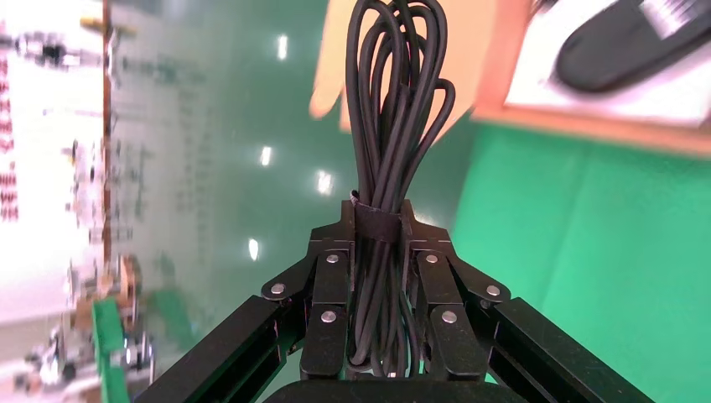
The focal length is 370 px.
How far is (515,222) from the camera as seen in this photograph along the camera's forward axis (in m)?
0.35

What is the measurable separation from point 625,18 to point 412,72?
23.8cm

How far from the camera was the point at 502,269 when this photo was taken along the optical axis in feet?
1.19

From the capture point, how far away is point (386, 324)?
0.16 m

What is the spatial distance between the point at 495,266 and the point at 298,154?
0.41 meters

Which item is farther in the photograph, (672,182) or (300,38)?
(300,38)

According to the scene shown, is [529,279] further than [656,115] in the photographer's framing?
Yes

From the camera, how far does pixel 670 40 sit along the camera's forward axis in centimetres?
25.3

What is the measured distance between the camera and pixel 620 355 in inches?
11.51

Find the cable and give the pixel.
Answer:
(394, 108)

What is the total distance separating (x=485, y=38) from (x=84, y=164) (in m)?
5.46

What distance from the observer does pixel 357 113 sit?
0.485 ft

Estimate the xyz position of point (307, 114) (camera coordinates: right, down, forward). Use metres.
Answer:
(-0.085, -0.157, 0.627)

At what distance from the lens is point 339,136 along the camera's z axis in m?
0.56

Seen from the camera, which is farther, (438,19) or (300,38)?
(300,38)

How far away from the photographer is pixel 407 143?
0.468 ft

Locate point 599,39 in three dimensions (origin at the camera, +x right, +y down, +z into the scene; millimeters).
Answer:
(192, -131, 285)

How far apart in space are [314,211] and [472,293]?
531 millimetres
